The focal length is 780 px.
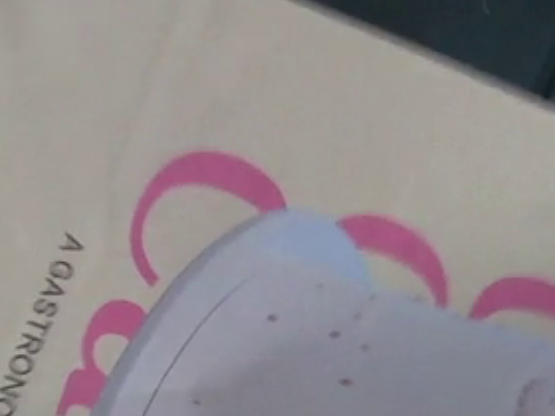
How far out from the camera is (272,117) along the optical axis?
0.156m

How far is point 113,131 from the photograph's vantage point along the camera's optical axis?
0.497 ft

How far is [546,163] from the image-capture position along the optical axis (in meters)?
0.160

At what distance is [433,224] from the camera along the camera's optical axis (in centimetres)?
15.5

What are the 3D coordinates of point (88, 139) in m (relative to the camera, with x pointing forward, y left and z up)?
(0.150, 0.037, 0.013)

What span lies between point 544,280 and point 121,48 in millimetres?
94

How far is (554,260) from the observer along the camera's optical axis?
0.156 meters

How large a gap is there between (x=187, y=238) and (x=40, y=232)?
28 millimetres

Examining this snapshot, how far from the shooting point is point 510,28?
572 millimetres

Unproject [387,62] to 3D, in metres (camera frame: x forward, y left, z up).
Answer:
(0.158, -0.022, 0.029)

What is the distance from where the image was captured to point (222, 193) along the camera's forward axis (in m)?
0.153

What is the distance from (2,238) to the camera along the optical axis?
0.143 metres

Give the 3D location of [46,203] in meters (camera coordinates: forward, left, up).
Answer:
(0.146, 0.044, 0.001)

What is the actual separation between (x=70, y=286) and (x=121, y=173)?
0.024m

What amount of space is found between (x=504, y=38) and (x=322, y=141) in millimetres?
450

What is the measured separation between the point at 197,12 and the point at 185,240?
0.151 feet

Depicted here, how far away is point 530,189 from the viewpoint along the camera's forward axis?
0.159 m

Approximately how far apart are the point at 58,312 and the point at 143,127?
40 millimetres
